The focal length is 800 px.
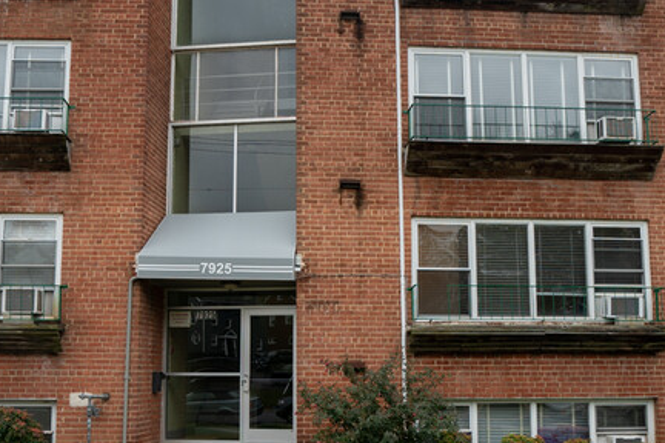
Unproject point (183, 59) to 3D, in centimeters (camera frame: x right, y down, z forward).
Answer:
(-291, -313, 1566)

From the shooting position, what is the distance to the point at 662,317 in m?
13.7

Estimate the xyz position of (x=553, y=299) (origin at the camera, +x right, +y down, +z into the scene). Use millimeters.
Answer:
(3773, 1362, 13801)

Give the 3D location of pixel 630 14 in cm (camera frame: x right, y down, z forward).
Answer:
(537, -371, 1495)

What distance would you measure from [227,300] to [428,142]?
15.3 ft

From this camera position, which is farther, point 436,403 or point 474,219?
point 474,219

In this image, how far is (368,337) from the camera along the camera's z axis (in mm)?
13300

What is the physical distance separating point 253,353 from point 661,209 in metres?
7.65

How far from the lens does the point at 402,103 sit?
46.5ft

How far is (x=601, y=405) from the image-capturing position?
13521mm

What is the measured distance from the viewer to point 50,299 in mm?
13228

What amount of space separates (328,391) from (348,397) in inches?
13.8

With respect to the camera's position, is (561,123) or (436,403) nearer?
(436,403)

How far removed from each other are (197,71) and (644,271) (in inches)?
355

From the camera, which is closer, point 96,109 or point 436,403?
point 436,403

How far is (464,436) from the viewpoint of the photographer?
41.1ft

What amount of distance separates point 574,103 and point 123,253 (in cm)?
838

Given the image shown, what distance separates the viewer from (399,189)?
13.8 meters

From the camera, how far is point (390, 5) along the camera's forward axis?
14505 mm

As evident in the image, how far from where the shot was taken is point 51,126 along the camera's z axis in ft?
45.2

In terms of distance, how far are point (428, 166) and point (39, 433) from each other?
772cm
